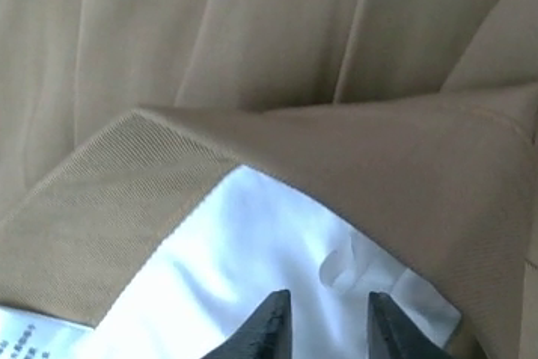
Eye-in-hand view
remaining end effector advance to the small white care label near (12, 355): 1.2 cm
L/R offset from the fingertips to the small white care label near (12, 355): 10.6 cm left
